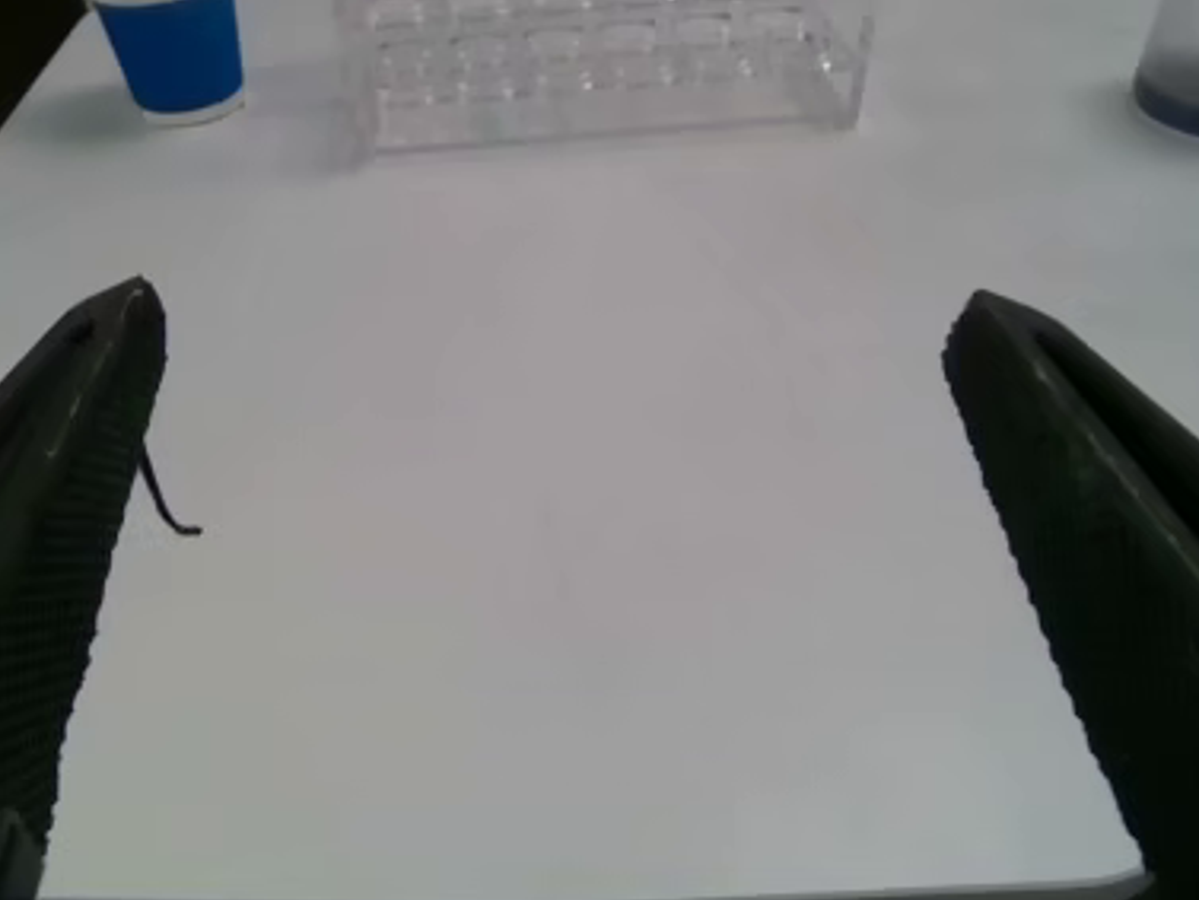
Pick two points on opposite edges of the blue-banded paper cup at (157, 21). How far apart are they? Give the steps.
Actual size: about 6.2 cm
Edge pixels: (109, 32), (233, 6)
Apparent size = sqrt((233 - 109)^2 + (32 - 6)^2) = 127 px
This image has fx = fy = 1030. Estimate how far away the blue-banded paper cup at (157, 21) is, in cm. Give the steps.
Distance = focal length * actual size / apparent size = 1030 * 6.2 / 127 = 50.3 cm
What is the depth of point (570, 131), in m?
0.492
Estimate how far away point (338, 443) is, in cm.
35.1
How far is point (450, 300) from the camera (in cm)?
40.5
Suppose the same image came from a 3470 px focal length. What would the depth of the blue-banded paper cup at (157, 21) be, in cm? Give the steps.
Distance = focal length * actual size / apparent size = 3470 * 6.2 / 127 = 169.4 cm
